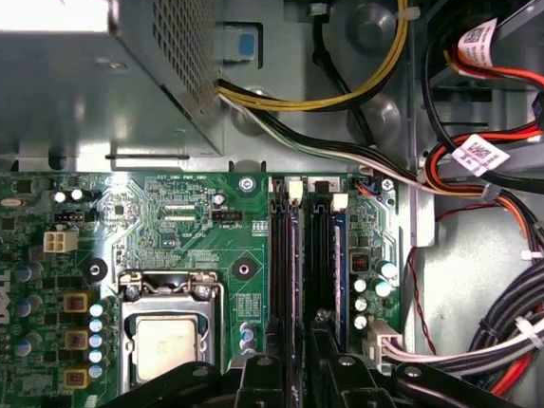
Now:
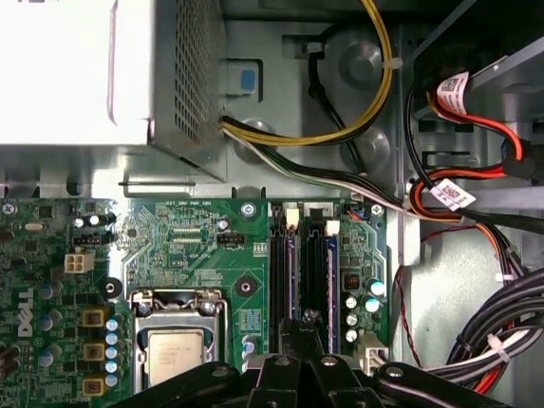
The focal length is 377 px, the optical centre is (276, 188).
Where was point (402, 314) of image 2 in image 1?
[415, 299]
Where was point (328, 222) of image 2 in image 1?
[336, 196]
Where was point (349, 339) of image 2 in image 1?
[358, 325]
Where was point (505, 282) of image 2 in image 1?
[534, 260]
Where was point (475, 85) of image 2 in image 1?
[503, 35]
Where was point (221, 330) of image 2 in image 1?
[217, 317]
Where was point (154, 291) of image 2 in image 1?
[143, 274]
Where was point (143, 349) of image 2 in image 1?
[131, 337]
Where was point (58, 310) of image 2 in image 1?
[38, 294]
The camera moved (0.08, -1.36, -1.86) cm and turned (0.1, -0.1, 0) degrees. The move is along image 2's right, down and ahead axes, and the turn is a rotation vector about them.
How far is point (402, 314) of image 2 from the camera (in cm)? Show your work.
Same point in image 1: (415, 299)
Lens distortion: small
With the camera's turn undone = (415, 299) rotated by (-0.1, 0.1, 0) degrees = (416, 300)
Shift in x = 416 - 402 = 14 px
Pixels from centre = 416 - 276 = 140 px
Depth = (focal length · move right - pixels from centre · move ahead) / shift = (377 · 0.08 - 140 · (-1.86)) / 14 = (30.16 - (-260.4)) / 14 = 290.56 / 14 = 20.8 cm
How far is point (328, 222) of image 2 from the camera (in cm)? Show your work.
Same point in image 1: (336, 196)
Lens distortion: small
With the camera's turn undone = (336, 196) rotated by (-0.1, 0.1, 0) degrees = (337, 197)
Shift in y = 197 - 222 = -25 px
Pixels from centre = 197 - 188 = 9 px
Depth = (focal length · move down - pixels from centre · move ahead) / shift = (377 · (-1.36) - 9 · (-1.86)) / (-25) = (-512.72 - (-16.74)) / (-25) = -495.98 / (-25) = 19.8 cm
